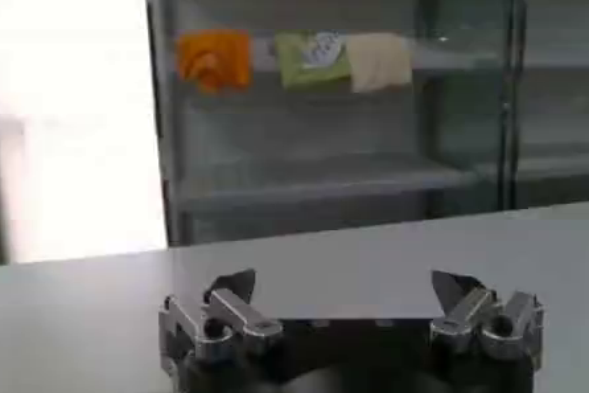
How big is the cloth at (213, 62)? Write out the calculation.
Real size ≈ 18.2 cm
Opposite edges: (177, 62), (250, 62)
Size in pixels = 250 - 177 = 73 px
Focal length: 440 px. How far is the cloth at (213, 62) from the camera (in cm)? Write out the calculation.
Distance from the camera = focal length * real size / size in pixels = 440 * 18.2 / 73 = 109.7 cm
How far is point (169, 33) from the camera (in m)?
1.429
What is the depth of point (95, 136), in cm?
162.1
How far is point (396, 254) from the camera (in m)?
0.591
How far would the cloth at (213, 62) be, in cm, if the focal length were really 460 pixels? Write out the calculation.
Distance from the camera = focal length * real size / size in pixels = 460 * 18.2 / 73 = 114.7 cm
